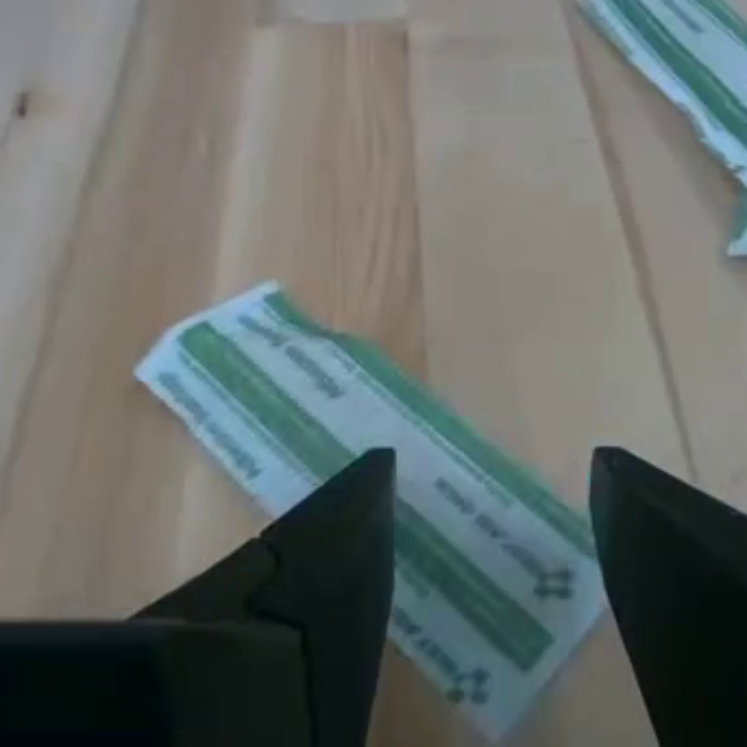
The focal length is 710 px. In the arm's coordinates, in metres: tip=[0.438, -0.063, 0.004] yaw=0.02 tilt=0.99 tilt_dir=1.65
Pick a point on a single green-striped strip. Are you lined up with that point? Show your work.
Single green-striped strip: at (441, 482)
Spot straight below the gripper: (500, 514)
Offset right in the picture ~ -0.010 m
Offset up in the picture ~ 0.006 m
Picture right, in the arm's axes = (cos(yaw), sin(yaw)) = (cos(0.02), sin(0.02)) = (1.000, 0.020)
Picture up, in the arm's axes = (-sin(yaw), cos(yaw)) = (-0.020, 1.000)
Move = offset right * picture right + offset up * picture up = -0.010 * (1.000, 0.020) + 0.006 * (-0.020, 1.000) = (-0.010, 0.006) m
Target = tip + move = (0.438, -0.063) + (-0.010, 0.006) = (0.428, -0.057) m
Distance to move = sqrt((-0.010)**2 + 0.006**2) = 0.012 m
Lined up (within 0.02 m)? 0.012 < 0.02, so yes
